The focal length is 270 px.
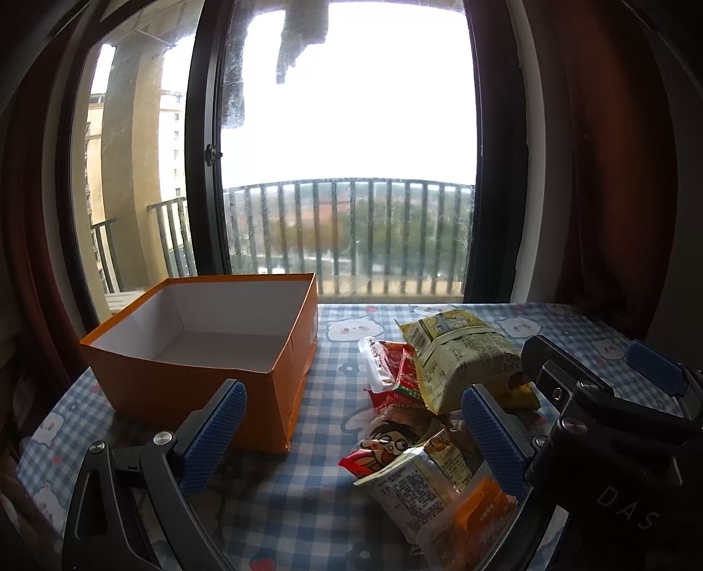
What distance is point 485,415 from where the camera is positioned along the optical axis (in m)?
0.085

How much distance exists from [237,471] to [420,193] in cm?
70.2

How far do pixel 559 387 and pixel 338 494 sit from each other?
0.215 m

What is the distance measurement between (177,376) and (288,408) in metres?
0.112

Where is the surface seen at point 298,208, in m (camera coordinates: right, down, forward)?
(-0.152, -0.260, 0.678)

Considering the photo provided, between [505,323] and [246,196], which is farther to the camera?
[246,196]

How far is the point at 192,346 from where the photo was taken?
413 millimetres

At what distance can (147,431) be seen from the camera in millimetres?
239

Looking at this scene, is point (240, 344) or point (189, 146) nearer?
point (240, 344)

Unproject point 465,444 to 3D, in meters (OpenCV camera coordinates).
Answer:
(0.108, 0.135, 0.225)

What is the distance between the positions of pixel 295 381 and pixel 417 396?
0.126 meters

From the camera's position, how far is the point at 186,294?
42.0 cm

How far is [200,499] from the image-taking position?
0.586 ft

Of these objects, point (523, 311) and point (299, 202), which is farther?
point (299, 202)

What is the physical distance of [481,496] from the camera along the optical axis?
13.9 centimetres

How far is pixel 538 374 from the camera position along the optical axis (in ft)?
0.285

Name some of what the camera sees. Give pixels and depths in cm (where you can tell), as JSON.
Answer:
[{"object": "big window", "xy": [347, 154]}, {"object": "large yellow bag", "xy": [466, 360], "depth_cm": 24.2}, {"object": "small printed pack", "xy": [418, 488], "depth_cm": 16.9}, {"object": "empty orange box", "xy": [207, 352], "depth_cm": 40.1}, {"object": "cartoon-face packet", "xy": [387, 444], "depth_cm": 21.4}]

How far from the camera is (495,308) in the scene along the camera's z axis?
1.775 feet
